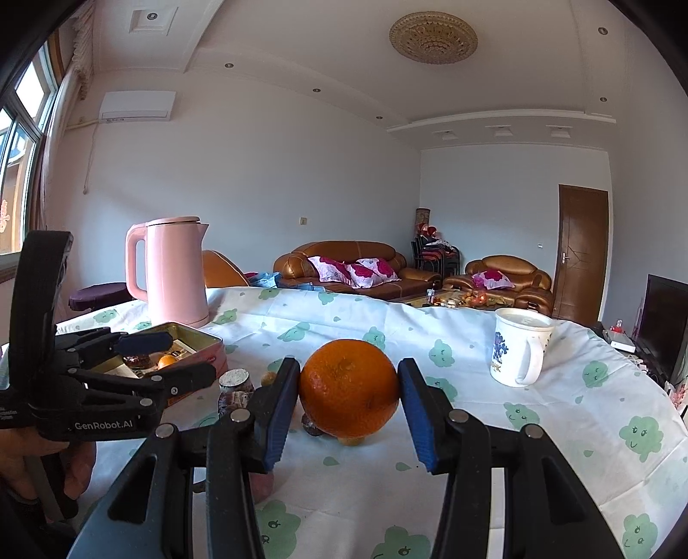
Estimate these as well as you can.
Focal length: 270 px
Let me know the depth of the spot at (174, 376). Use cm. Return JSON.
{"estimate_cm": 13.1}
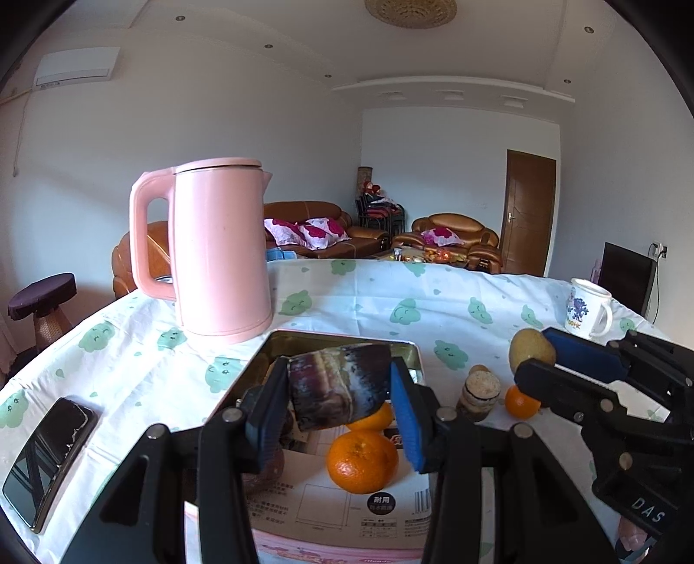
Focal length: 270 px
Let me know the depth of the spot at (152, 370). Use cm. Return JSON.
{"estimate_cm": 24.1}
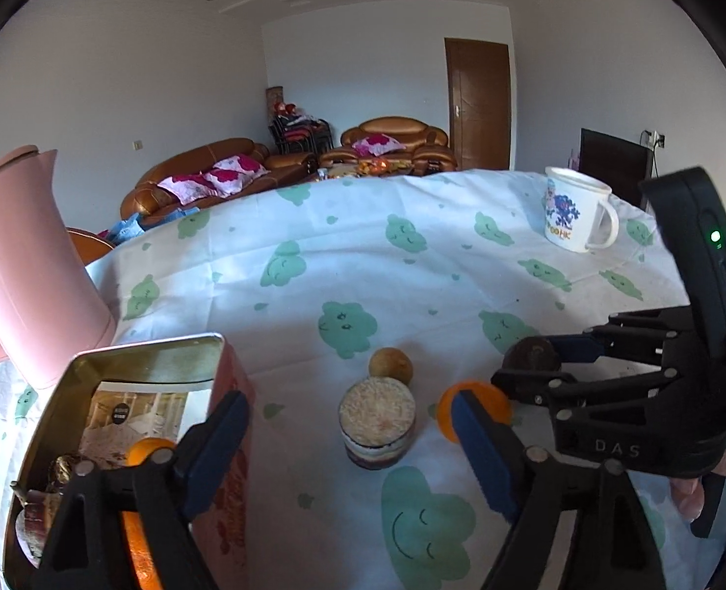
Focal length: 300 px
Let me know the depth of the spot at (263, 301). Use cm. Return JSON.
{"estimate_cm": 26.8}
